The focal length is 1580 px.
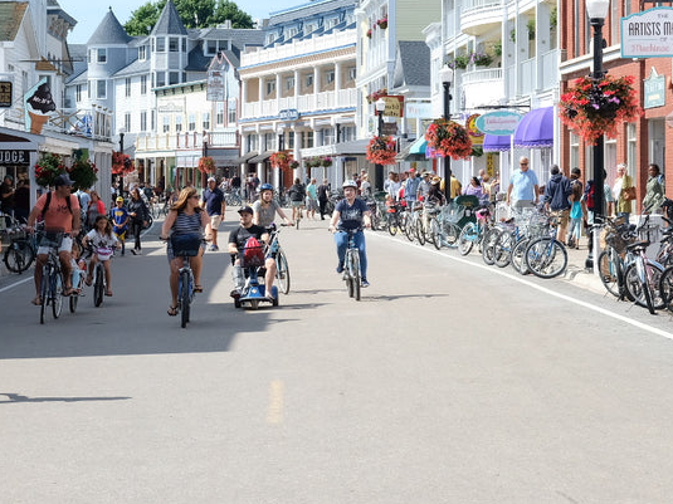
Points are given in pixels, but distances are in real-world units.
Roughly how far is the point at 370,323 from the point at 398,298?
3.94 m

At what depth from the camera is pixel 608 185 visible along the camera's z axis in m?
38.9

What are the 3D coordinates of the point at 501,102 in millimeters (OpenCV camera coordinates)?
(5370, -4886, 51621)

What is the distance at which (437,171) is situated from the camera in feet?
239

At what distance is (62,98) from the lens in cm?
7424

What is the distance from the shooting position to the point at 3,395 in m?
12.9

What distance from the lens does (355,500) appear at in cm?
849

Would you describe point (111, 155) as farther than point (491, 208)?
Yes

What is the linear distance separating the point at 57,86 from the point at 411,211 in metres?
31.2

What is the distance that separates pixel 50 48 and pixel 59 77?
1.71 metres

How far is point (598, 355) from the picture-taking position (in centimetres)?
1565

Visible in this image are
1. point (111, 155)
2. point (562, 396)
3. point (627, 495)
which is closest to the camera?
point (627, 495)

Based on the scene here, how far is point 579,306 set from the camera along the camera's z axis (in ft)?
70.4

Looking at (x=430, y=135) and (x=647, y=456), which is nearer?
(x=647, y=456)

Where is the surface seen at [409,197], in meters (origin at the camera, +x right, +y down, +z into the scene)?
(2.29, -1.71, 49.88)

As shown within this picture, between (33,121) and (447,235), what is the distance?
22895 millimetres

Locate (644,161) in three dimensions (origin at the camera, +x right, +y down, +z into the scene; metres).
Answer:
(7.01, -2.07, 36.23)

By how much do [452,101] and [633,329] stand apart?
152 feet

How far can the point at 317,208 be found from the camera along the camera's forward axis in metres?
74.6

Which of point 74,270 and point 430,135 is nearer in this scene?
point 74,270

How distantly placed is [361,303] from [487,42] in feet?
116

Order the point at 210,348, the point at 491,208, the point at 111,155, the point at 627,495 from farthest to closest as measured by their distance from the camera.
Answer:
the point at 111,155 > the point at 491,208 > the point at 210,348 > the point at 627,495

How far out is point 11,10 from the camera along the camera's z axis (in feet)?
194
